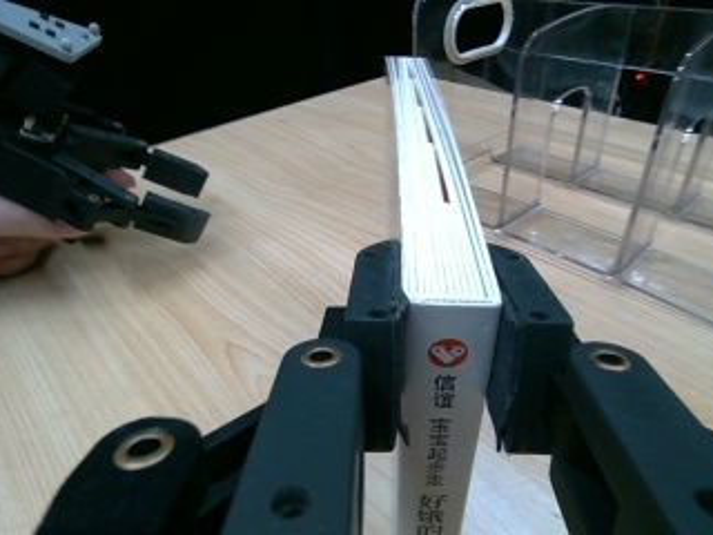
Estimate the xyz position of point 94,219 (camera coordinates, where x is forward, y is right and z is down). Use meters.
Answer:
(0.275, -0.141, -0.026)

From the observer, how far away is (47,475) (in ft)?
0.68

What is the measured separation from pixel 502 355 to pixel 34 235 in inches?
11.78

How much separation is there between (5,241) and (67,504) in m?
0.31

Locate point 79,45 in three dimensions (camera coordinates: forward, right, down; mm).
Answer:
(259, -141, -113)

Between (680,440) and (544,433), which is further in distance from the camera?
(544,433)

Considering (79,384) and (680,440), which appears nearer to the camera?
(680,440)

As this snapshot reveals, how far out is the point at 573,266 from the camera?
287 millimetres

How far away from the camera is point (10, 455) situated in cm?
21.7

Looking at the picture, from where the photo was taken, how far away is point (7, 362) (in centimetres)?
26.5

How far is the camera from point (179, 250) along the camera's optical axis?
0.34m

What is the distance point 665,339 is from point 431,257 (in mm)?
200

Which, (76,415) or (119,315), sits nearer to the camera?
(76,415)

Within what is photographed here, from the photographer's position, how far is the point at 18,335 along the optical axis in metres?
0.28

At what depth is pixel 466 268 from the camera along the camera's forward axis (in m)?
0.09

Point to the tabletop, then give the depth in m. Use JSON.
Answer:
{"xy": [203, 290], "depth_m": 0.302}

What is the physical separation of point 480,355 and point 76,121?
1.045 feet

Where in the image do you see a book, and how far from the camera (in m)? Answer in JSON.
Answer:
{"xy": [433, 210], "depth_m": 0.113}

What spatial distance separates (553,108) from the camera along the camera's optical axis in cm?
30.1
